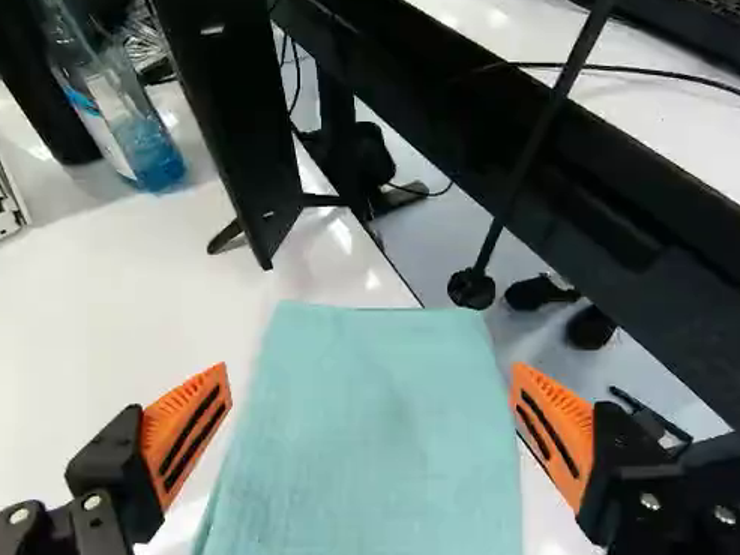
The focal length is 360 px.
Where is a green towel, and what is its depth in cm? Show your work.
Position in the image: (362, 516)
Endpoints: (222, 470), (517, 470)
Apparent size = 517 - 222 = 295 px
Physical size ≈ 19.6 cm
Distance = focal length × physical size / apparent size = 360 × 19.6 / 295 = 23.9 cm
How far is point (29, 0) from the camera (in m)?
0.28
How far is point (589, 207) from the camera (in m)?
0.28
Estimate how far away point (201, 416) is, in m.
0.15
